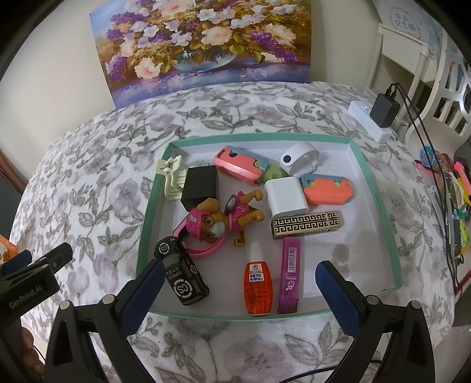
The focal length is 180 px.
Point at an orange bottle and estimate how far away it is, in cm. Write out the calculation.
Pixel: (257, 278)
Opposite edges: (243, 278), (271, 278)
Span in the image = 271 - 243 = 28 px
Real span ≈ 2.6 cm
Distance from the camera = focal length * real span / span in the image = 180 * 2.6 / 28 = 16.7 cm
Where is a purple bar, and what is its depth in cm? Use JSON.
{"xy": [291, 244], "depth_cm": 18.2}
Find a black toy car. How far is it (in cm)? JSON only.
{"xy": [184, 277], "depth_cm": 15.2}
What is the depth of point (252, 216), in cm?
17.9
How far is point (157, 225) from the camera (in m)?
0.210
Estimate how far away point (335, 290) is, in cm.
7.8
